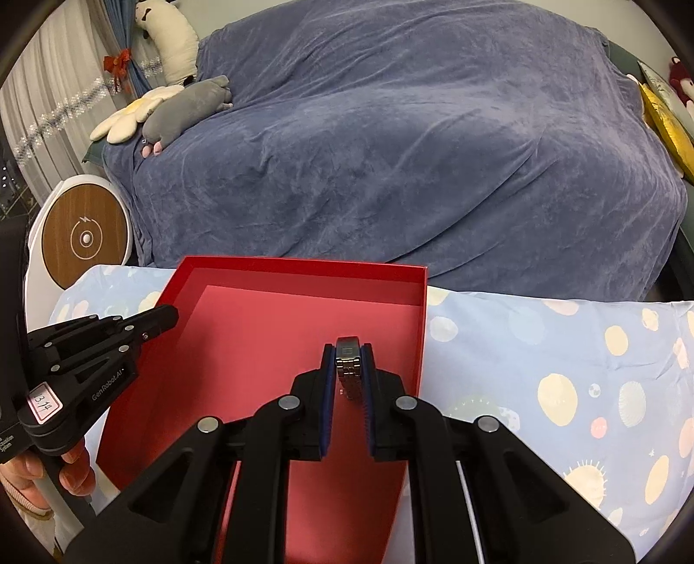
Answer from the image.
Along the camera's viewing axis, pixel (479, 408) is 6.3 inches out.
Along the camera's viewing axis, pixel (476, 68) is 23.6 inches out.
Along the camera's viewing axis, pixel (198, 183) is 28.7 inches out.
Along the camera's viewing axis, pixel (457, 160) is 20.4 inches out.
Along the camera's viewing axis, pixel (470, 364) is 7.2 inches out.
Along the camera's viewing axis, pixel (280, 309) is 9.6 inches out.
